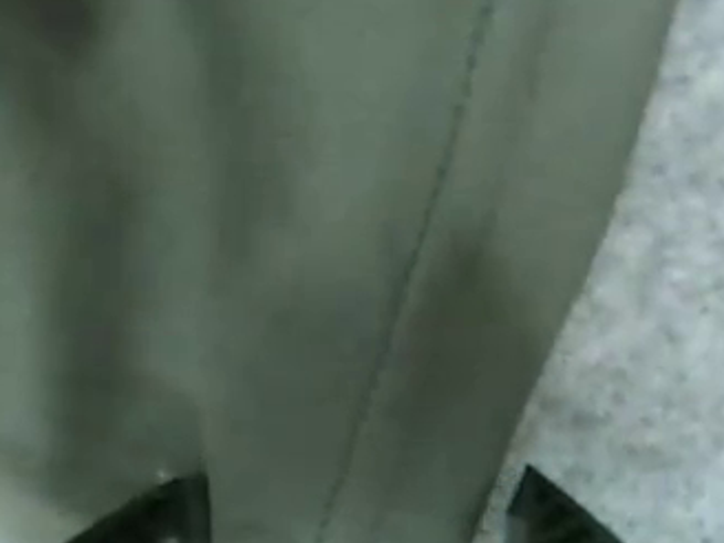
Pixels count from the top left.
what depth is the surface at (352, 190) at
Use m. No need to be exact. Tell me briefly.

Looking through the camera, the surface at (352, 190) is about 0.11 meters away.

Looking at this photo, what's the depth of the surface at (186, 111), in m? No need to be exact. Tell me briefly.

Measured from the camera, the surface at (186, 111) is 0.11 meters away.

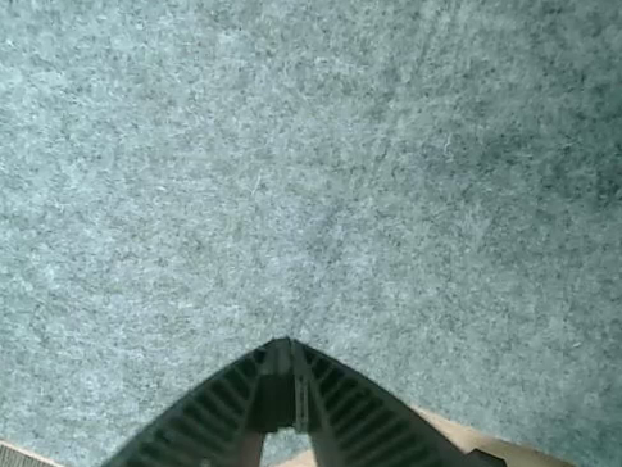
what depth is the surface at (573, 198) at
Use m. No need to be exact. Tell me briefly.

Looking through the camera, the surface at (573, 198) is about 0.21 meters away.

Looking at this photo, what's the depth of the surface at (7, 42), in m? No need to be exact. Tell me briefly.

Measured from the camera, the surface at (7, 42) is 0.22 meters away.

